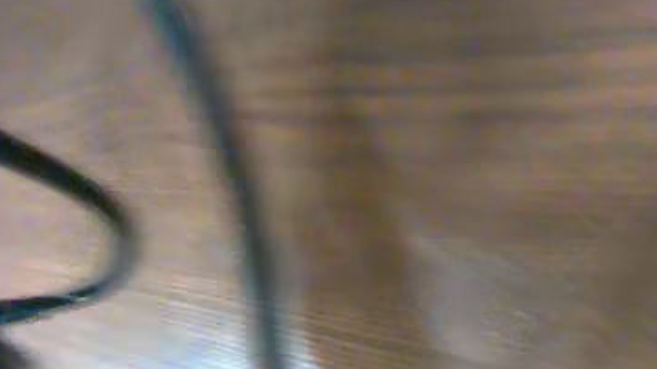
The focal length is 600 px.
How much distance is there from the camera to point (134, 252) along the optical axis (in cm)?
28.1

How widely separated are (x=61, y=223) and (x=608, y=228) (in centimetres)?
28.2

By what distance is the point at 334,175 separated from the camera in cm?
20.8

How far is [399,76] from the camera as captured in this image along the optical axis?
0.197 m

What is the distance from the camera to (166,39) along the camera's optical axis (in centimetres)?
29.6

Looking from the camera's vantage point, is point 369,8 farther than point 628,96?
Yes

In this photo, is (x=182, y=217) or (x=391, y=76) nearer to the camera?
(x=391, y=76)

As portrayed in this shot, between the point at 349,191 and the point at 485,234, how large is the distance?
54 mm

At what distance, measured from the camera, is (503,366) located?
154 mm

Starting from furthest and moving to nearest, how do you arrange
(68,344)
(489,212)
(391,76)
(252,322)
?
(68,344), (252,322), (391,76), (489,212)

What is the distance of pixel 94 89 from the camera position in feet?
1.098

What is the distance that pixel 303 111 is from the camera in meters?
0.224

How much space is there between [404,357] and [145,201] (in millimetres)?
156

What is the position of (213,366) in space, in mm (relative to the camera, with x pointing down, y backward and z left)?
(69, -232, 43)

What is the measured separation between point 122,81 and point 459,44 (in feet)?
0.643

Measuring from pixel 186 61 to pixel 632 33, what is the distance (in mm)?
196

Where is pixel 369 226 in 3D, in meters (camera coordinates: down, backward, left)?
(0.014, -0.193, -0.014)

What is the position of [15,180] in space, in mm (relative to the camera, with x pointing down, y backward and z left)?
(-1, -379, 181)

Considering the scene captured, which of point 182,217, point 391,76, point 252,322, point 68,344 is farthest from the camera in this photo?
point 68,344

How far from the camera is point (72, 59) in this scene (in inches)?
14.07

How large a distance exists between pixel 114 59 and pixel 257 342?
0.181 metres

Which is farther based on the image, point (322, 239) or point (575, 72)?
point (322, 239)

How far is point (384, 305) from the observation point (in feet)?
0.603
